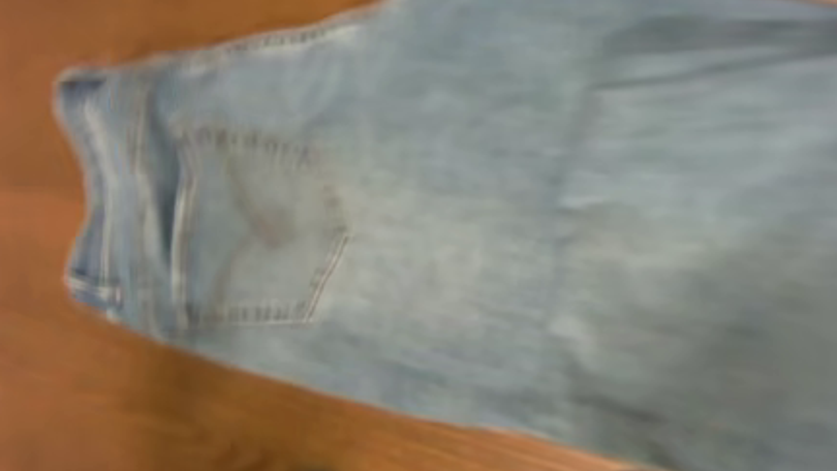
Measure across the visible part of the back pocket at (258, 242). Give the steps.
True size ≈ 13.0 cm
Edge pixels: (258, 132), (258, 322)
Size in pixels = 322 − 132 = 190 px
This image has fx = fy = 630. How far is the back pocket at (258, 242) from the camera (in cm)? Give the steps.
Depth = focal length × true size ÷ size in pixels = 630 × 13.0 ÷ 190 = 43.1 cm
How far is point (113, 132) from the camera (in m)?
0.505
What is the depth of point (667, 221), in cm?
29.3
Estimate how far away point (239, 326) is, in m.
0.447
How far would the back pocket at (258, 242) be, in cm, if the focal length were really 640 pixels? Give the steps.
Depth = focal length × true size ÷ size in pixels = 640 × 13.0 ÷ 190 = 43.8 cm
